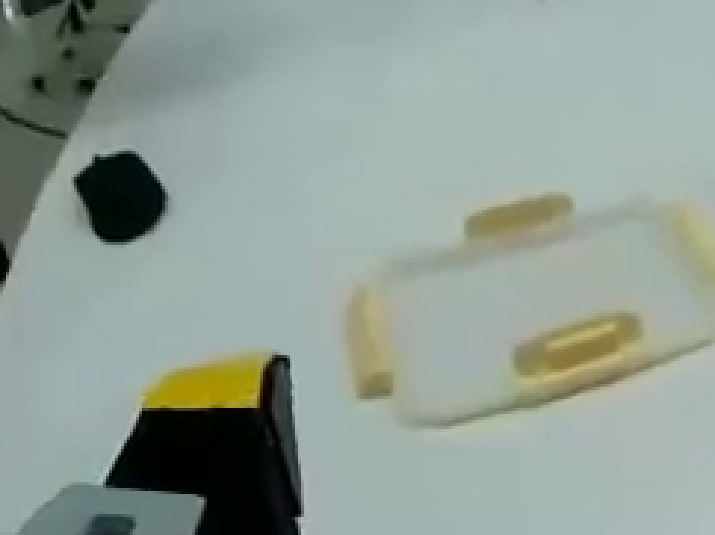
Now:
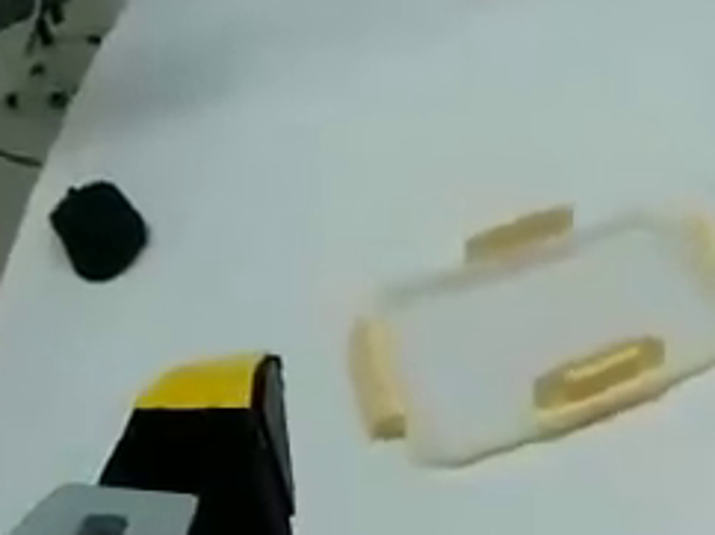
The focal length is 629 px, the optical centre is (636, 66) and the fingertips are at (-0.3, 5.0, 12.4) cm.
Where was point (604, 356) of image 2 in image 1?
[582, 328]
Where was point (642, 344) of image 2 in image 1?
[619, 319]
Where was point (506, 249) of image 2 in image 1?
[503, 230]
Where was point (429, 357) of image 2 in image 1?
[422, 327]
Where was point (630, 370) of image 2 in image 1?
[610, 345]
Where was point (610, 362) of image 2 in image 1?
[588, 334]
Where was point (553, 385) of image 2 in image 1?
[535, 354]
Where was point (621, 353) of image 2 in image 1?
[599, 326]
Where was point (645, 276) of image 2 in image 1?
[634, 262]
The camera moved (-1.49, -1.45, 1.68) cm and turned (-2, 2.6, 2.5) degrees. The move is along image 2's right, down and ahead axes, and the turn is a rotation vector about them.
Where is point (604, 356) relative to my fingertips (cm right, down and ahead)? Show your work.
Same point in image 1: (582, 328)
Lens distortion: too large to triangulate
Depth by eye ≈ 24.2 cm
Right of the camera ≈ -1.4 cm
Down from the camera ≈ 12.0 cm
From the fingertips = (right, down, depth) - fingertips = (-1.4, 12.0, 24.2) - (-0.3, 5.0, 12.4) = (-1.1, 7.0, 11.8) cm
Would the fingertips close on that exact spot? no
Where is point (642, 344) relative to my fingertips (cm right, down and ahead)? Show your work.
Same point in image 1: (619, 319)
Lens distortion: too large to triangulate
Depth by eye ≈ 25.0 cm
Right of the camera ≈ 0.3 cm
Down from the camera ≈ 11.8 cm
From the fingertips = (right, down, depth) - fingertips = (0.3, 11.8, 25.0) - (-0.3, 5.0, 12.4) = (0.6, 6.8, 12.6) cm
Would the fingertips close on that exact spot? no
